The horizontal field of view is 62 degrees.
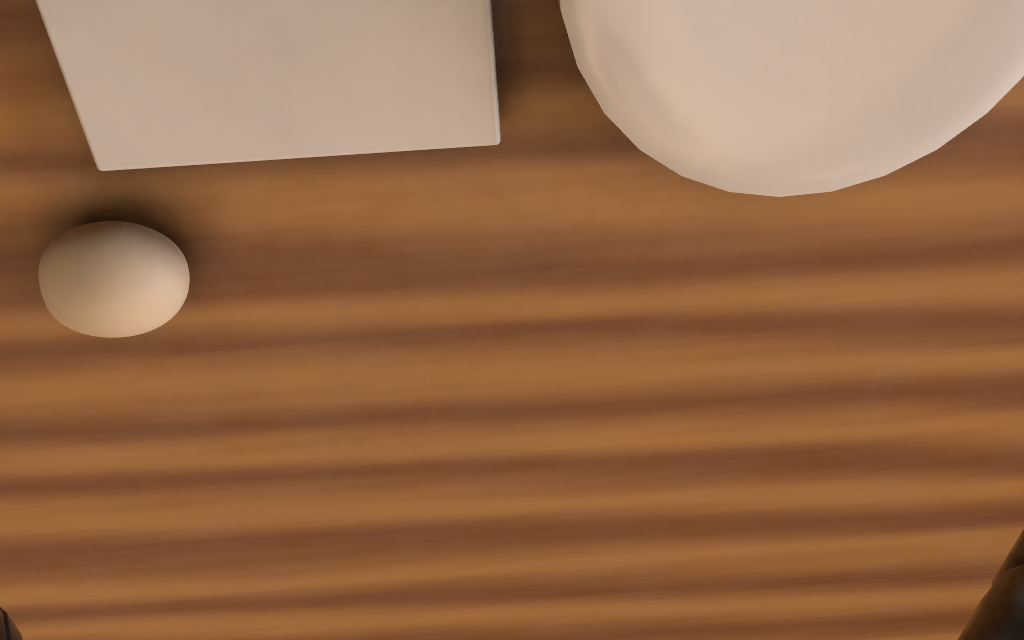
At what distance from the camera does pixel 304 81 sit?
1.050ft

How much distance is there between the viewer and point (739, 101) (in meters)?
0.307

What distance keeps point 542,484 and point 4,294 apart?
28.7cm

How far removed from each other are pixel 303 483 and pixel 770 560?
0.285 m

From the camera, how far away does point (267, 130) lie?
331 millimetres

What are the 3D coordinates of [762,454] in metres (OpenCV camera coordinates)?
(0.138, 0.074, 0.474)

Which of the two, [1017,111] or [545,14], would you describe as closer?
[545,14]

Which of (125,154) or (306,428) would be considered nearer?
(125,154)

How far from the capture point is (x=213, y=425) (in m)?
0.450

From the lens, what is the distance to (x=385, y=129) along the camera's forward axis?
332mm

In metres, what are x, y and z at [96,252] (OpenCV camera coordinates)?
(-0.167, -0.027, 0.345)

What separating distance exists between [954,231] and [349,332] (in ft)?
0.944

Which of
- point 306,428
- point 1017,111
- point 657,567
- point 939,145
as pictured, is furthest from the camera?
point 657,567

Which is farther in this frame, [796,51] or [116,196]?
[116,196]

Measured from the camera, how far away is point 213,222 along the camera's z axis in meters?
0.381

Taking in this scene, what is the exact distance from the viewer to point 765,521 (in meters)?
0.505

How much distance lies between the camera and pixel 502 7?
1.085 feet

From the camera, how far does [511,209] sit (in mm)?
381

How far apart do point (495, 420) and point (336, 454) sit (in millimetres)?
89

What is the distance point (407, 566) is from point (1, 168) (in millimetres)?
306

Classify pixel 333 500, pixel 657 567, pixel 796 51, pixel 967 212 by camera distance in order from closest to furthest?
pixel 796 51, pixel 967 212, pixel 333 500, pixel 657 567

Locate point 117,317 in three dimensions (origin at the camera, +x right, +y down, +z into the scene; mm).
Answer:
(-161, -1, 349)

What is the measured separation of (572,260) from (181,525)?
279 millimetres
